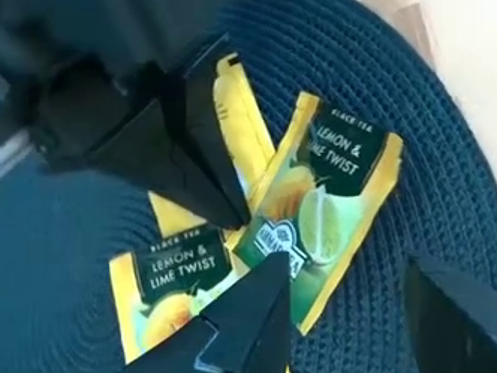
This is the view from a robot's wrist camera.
The distance separating the packets near <328, 198> from the fingertips is 9 cm.
